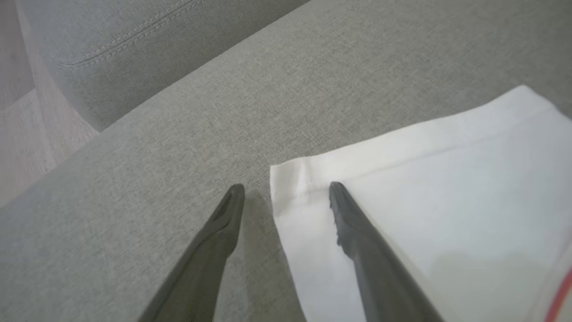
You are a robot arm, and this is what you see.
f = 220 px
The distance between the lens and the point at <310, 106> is 121mm.
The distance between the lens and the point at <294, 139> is 115mm.
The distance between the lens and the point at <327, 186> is 103mm.
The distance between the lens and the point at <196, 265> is 65mm.
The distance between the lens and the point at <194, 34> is 239mm.
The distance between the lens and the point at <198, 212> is 108mm.
